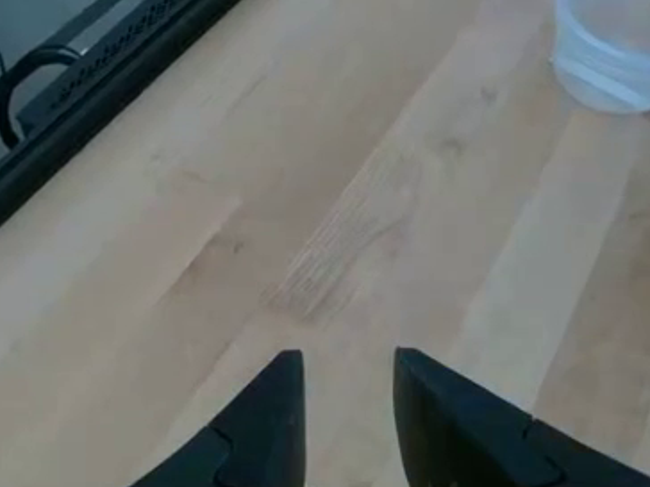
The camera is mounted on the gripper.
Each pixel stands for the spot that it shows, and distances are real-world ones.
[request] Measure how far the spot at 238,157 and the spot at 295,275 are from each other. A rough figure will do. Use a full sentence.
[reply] The direct distance between the spot at 238,157 and the spot at 295,275 works out to 9 cm.
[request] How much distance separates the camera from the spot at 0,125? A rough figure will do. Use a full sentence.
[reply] Along the camera's viewing axis, the spot at 0,125 is 125 cm out.
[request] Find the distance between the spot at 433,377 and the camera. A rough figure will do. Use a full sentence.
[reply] The camera sees the spot at 433,377 at a depth of 9 cm.
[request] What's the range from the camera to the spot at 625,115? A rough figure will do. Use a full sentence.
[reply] The picture puts the spot at 625,115 at a depth of 38 cm.
